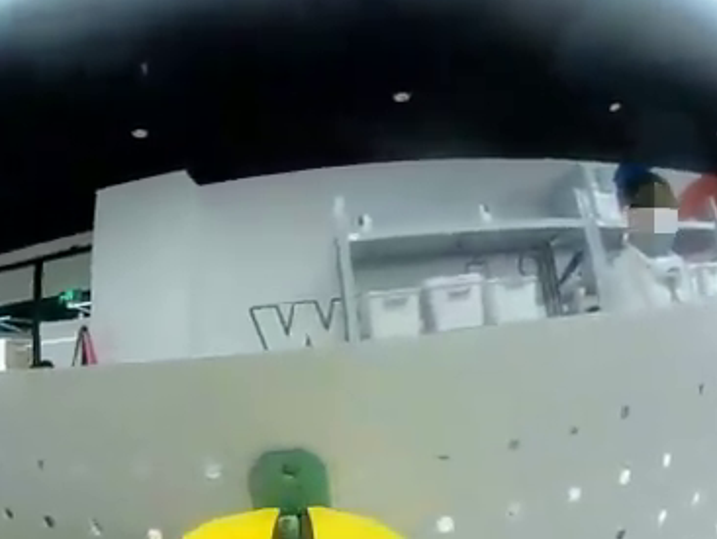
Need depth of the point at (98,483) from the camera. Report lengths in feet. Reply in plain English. Looking through the camera, the point at (98,483) is about 0.4 ft away.
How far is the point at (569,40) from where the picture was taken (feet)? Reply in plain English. The point at (569,40) is at a depth of 6.8 ft.
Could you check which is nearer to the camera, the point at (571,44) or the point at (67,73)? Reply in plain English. Of the point at (571,44) and the point at (67,73), the camera is closer to the point at (67,73).
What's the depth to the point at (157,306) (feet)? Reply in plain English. The point at (157,306) has a depth from the camera of 8.1 ft.
